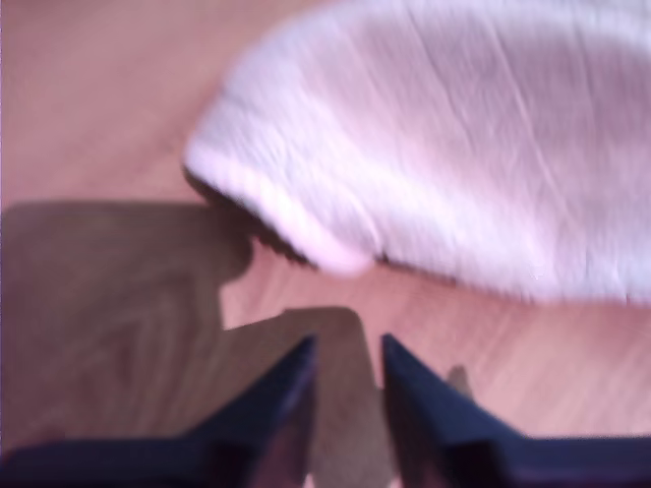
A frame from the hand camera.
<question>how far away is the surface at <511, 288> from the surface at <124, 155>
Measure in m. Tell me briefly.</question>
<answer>0.158 metres or so.</answer>
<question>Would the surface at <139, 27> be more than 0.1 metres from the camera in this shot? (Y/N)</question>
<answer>Y</answer>
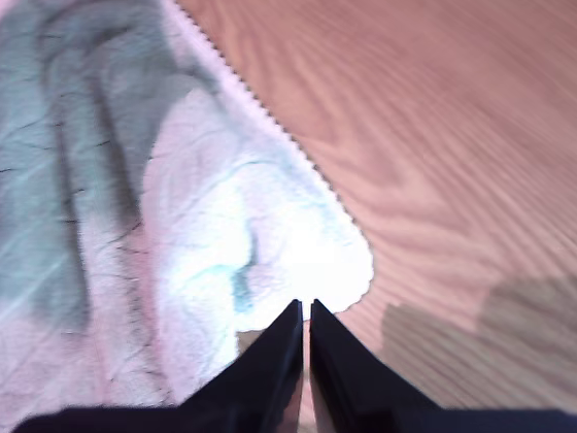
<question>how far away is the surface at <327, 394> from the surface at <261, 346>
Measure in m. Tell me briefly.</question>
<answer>0.017 metres or so.</answer>
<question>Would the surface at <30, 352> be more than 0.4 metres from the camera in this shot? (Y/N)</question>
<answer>N</answer>
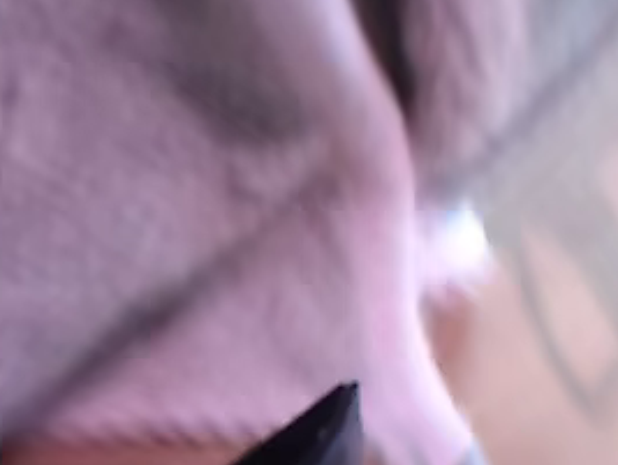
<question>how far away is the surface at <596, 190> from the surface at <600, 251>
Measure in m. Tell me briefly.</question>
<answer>0.019 metres or so.</answer>
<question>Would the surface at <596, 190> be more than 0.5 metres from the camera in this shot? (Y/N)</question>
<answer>N</answer>
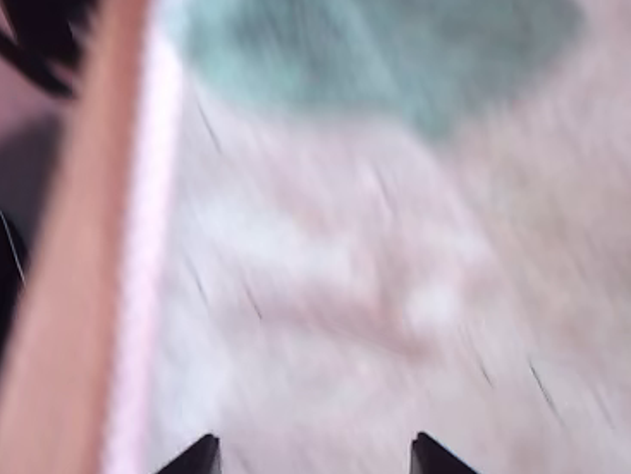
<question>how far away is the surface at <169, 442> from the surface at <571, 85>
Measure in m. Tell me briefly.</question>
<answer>0.177 metres or so.</answer>
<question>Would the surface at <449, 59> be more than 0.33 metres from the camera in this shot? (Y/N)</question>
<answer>N</answer>
